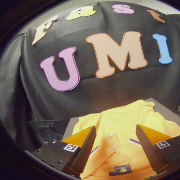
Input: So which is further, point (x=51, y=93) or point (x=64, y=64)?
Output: point (x=51, y=93)
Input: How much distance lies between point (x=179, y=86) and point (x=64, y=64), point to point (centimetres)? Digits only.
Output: 92
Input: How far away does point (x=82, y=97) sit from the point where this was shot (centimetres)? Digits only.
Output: 54
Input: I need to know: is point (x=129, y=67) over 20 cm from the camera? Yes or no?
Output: yes
